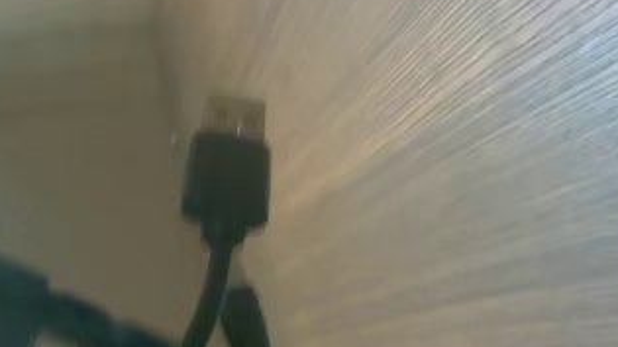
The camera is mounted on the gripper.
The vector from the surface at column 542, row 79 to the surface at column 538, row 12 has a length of 2.3 cm.
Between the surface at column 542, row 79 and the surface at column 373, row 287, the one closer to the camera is the surface at column 542, row 79.
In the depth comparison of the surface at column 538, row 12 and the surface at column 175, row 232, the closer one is the surface at column 538, row 12.
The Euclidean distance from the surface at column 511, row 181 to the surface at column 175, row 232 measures 65.0 cm.
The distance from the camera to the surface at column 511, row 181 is 26.6 cm.
